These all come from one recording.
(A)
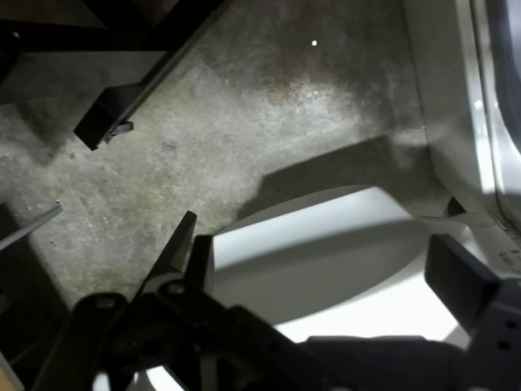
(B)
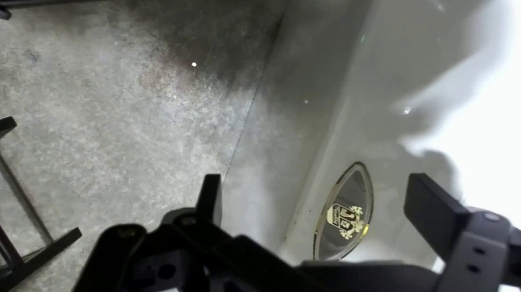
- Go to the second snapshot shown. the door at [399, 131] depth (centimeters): 27.4
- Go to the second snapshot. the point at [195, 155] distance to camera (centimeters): 118.5
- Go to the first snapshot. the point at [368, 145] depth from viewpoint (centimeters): 110.6
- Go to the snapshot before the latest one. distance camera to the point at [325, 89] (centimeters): 107.4
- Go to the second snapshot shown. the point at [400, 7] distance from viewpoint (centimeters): 28.0
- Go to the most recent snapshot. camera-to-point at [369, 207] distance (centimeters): 28.0
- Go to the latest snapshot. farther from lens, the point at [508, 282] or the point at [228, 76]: point at [228, 76]
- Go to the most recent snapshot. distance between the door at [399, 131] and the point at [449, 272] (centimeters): 20.4
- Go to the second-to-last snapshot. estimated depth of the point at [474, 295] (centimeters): 13.1
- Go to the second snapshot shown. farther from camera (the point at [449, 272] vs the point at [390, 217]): point at [390, 217]
